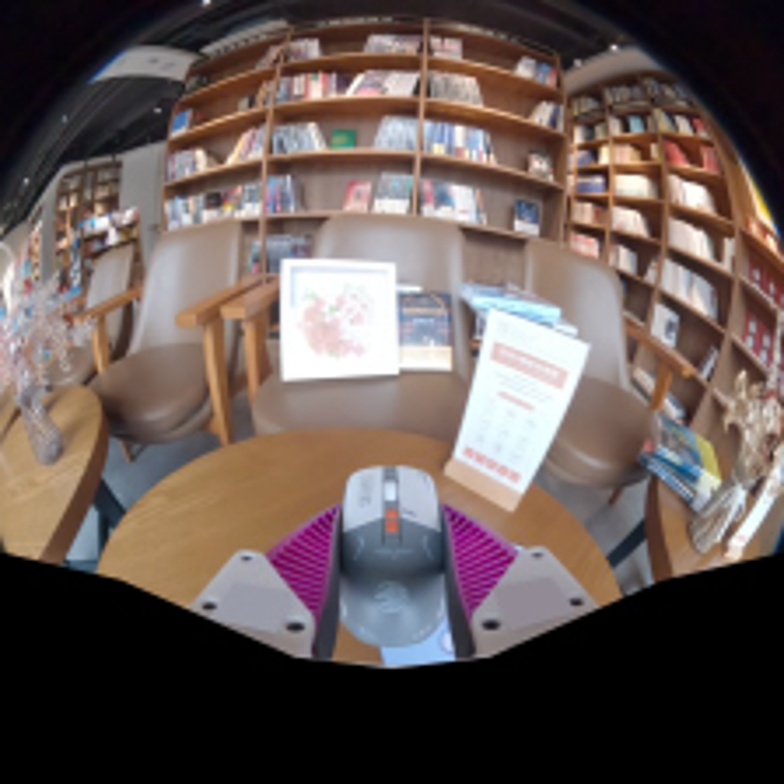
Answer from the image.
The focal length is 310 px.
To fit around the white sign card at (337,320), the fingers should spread 11 in.
